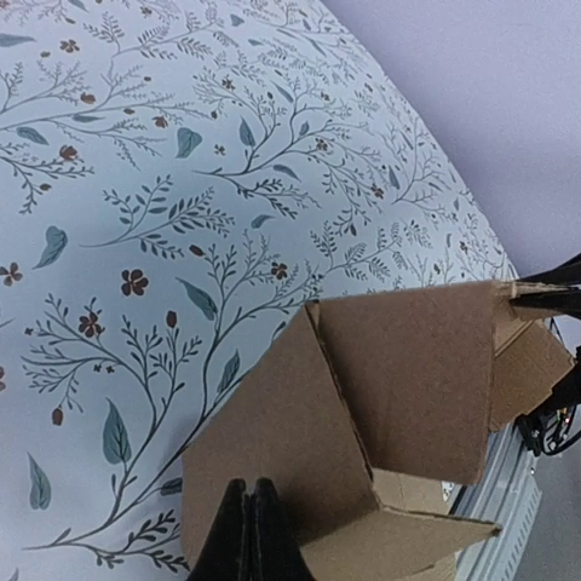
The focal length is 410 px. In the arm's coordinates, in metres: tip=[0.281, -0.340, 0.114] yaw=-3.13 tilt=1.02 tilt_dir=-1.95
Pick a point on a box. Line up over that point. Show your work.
Box: at (380, 387)
Spot straight below the gripper: (126, 482)
Offset right in the picture: about 0.010 m
Offset up in the picture: about 0.023 m
Picture right, in the arm's axes = (cos(yaw), sin(yaw)) = (cos(-3.13), sin(-3.13)) = (-1.000, -0.012)
Picture up, in the arm's axes = (-sin(yaw), cos(yaw)) = (0.012, -1.000)
Move = offset right * picture right + offset up * picture up = 0.010 * (-1.000, -0.012) + 0.023 * (0.012, -1.000) = (-0.010, -0.023) m
New position = tip + move = (0.281, -0.340) + (-0.010, -0.023) = (0.271, -0.363) m
Distance to move = sqrt((-0.010)^2 + (-0.023)^2) = 0.025 m
Lined up before the move (within 0.02 m)? 0.025 >= 0.02, so no
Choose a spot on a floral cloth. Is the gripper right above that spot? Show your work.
Floral cloth: at (116, 187)
Spot straight below the gripper: (126, 482)
Offset right in the picture: about -0.028 m
Offset up in the picture: about 0.167 m
Picture right, in the arm's axes = (cos(yaw), sin(yaw)) = (cos(-3.13), sin(-3.13)) = (-1.000, -0.012)
Picture up, in the arm's axes = (-sin(yaw), cos(yaw)) = (0.012, -1.000)
Move = offset right * picture right + offset up * picture up = -0.028 * (-1.000, -0.012) + 0.167 * (0.012, -1.000) = (0.030, -0.167) m
New position = tip + move = (0.281, -0.340) + (0.030, -0.167) = (0.311, -0.507) m
Distance to move = sqrt(0.030^2 + (-0.167)^2) = 0.170 m
Lined up (within 0.02 m)? 0.170 >= 0.02, so no
